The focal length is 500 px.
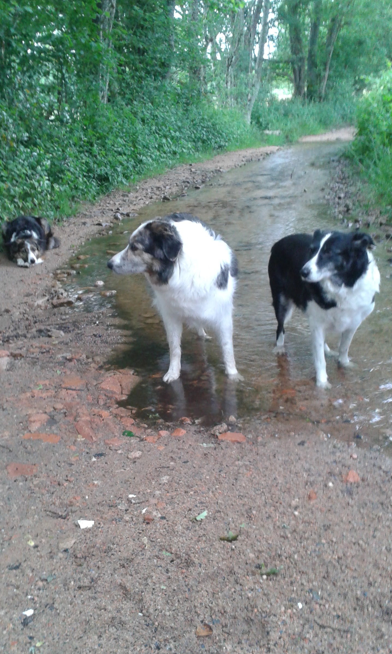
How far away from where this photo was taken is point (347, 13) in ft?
120

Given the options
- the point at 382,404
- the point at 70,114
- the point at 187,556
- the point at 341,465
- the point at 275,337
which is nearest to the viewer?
the point at 187,556

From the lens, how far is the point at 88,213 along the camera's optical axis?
488 inches

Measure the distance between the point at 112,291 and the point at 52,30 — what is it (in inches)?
292

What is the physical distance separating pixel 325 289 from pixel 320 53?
41797mm

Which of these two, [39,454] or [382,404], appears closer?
[39,454]

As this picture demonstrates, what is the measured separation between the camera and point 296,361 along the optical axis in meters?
5.36

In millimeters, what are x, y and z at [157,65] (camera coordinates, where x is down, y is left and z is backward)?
(-10210, 1509, -19712)

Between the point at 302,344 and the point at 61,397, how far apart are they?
276cm

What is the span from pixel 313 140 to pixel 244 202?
1832 cm

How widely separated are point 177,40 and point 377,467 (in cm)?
2081

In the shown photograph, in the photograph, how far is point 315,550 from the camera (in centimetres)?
281

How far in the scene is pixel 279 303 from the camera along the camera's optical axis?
5.55 metres

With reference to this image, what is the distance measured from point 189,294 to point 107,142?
11.5 metres

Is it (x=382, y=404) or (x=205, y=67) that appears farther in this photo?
(x=205, y=67)

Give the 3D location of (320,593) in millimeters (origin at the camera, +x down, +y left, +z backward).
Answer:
(1358, -637, -2529)

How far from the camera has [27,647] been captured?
7.37 ft

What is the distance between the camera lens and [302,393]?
187 inches

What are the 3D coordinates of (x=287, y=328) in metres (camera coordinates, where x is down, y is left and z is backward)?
(0.02, -1.12, -6.18)

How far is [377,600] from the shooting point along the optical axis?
247 cm

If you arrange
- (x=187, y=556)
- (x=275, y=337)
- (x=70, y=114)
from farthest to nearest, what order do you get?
(x=70, y=114)
(x=275, y=337)
(x=187, y=556)

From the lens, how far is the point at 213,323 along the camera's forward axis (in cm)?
492

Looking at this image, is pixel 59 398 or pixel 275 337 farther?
pixel 275 337
